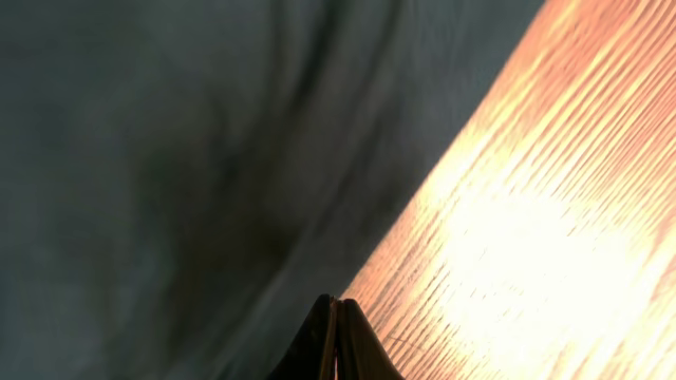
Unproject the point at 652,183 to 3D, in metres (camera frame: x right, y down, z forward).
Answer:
(0.137, -0.003, 0.148)

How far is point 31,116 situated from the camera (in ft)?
0.437

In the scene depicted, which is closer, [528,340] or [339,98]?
[339,98]

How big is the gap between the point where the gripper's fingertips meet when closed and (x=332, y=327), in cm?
2.1

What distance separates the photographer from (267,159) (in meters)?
0.140

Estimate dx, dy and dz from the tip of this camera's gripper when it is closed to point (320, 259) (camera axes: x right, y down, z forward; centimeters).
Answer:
(-0.7, -0.4, 5.3)

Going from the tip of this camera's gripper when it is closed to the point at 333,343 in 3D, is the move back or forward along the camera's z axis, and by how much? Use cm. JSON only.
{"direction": "back", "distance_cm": 2.2}

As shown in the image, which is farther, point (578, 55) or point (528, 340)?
point (528, 340)

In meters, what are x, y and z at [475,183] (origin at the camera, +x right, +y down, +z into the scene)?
(0.058, -0.003, 0.145)

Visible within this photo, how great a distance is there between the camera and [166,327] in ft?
0.496

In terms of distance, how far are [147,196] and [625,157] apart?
203mm

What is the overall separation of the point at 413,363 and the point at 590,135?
0.418ft

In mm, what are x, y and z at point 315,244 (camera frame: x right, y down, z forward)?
(-10, 23, 147)

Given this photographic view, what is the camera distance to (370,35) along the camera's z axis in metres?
0.133

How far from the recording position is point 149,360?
0.154m

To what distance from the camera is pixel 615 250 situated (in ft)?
0.503

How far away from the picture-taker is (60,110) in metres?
0.133

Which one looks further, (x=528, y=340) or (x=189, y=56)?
(x=528, y=340)

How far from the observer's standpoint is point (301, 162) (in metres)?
0.141

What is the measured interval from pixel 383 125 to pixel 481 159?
44 millimetres

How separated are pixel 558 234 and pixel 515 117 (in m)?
0.056

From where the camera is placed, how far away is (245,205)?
0.143 m

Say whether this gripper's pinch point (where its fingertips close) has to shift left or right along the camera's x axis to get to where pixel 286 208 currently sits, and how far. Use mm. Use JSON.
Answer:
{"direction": "left", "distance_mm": 21}

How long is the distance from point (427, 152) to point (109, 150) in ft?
0.423

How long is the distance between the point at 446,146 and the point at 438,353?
9.6cm
